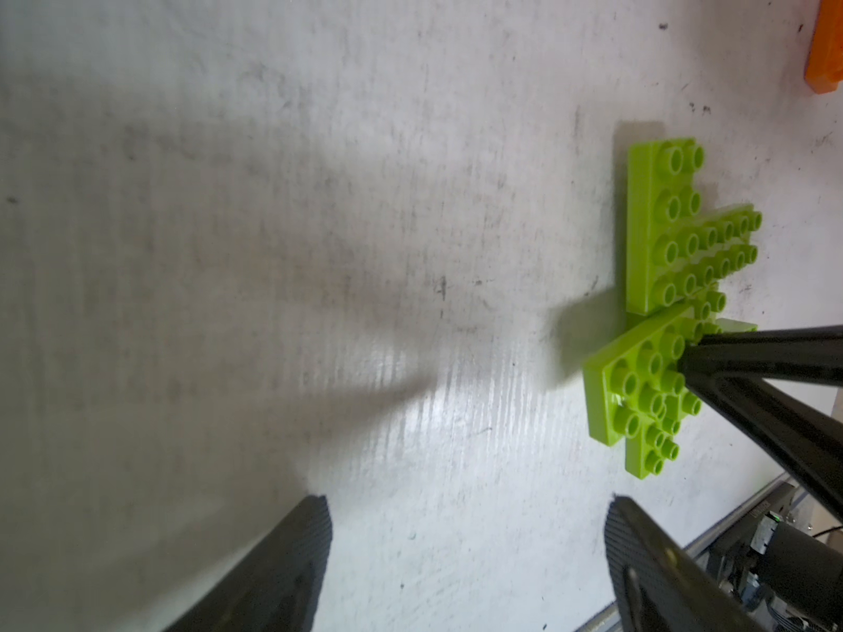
Operator: Say whether the lime green brick at pixel (686,248) is left of the gripper. (Y/N)
Robot: N
Operator: Compute the distance along the gripper's forward axis from the finger tips to the lime green brick at pixel (686,248). Tell me briefly.
Robot: Roughly 7.7cm ahead of the tips.
